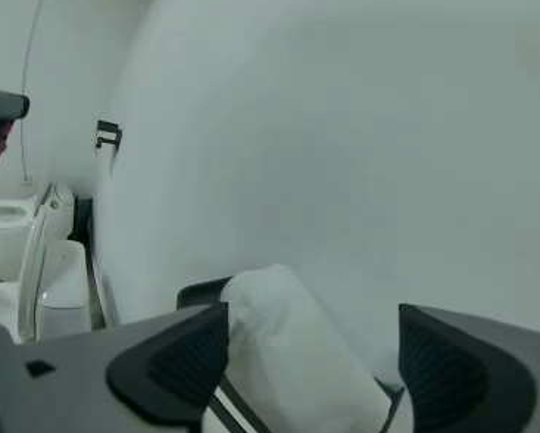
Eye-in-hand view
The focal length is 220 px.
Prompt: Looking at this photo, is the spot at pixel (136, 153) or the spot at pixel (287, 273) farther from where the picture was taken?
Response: the spot at pixel (136, 153)

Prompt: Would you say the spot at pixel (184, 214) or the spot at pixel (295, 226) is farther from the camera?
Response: the spot at pixel (184, 214)

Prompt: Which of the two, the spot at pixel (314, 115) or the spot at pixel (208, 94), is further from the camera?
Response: the spot at pixel (208, 94)

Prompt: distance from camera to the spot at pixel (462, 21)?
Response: 3.7 inches

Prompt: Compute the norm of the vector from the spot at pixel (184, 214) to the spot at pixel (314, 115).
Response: 9.8 inches

